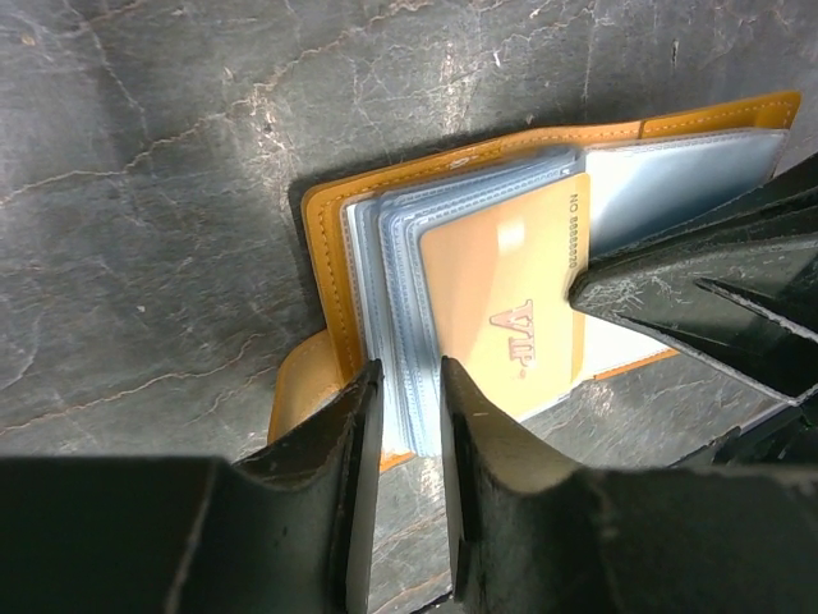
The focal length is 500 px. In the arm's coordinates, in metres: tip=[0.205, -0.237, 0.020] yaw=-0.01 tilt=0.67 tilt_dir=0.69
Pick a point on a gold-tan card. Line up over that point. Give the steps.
Gold-tan card: at (501, 265)
Where the gripper would land: (409, 374)
Gap right in the picture ≈ 0.027 m
Gap up in the picture ≈ 0.031 m
Picture right, in the arm's axes = (cos(yaw), sin(yaw)) = (cos(-0.01), sin(-0.01)) = (1.000, -0.010)
Picture up, in the arm's axes = (-sin(yaw), cos(yaw)) = (0.010, 1.000)
Move = gap right × picture right + gap up × picture up = 0.027 × (1.000, -0.010) + 0.031 × (0.010, 1.000) = (0.027, 0.031) m
Goal = tip + move = (0.205, -0.237) + (0.027, 0.031) = (0.232, -0.206) m
Distance to move = √(0.027² + 0.031²) = 0.041 m
Lined up to begin with (within 0.02 m)? 0.041 ≥ 0.02, so no
